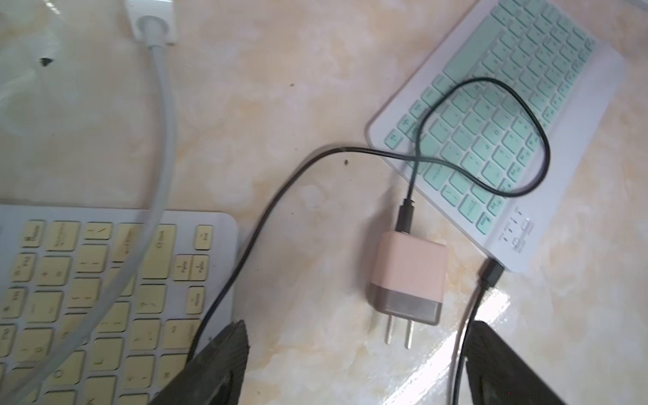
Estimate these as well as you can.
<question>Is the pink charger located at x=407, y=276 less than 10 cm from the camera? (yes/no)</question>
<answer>No</answer>
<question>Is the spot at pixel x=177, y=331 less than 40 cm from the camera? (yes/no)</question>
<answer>Yes</answer>
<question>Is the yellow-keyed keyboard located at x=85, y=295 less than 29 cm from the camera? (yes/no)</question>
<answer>Yes</answer>
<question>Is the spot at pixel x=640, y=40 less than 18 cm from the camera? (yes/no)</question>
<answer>No</answer>
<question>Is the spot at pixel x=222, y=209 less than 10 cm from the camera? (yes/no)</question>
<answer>No</answer>
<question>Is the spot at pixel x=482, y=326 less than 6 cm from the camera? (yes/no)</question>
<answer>No</answer>
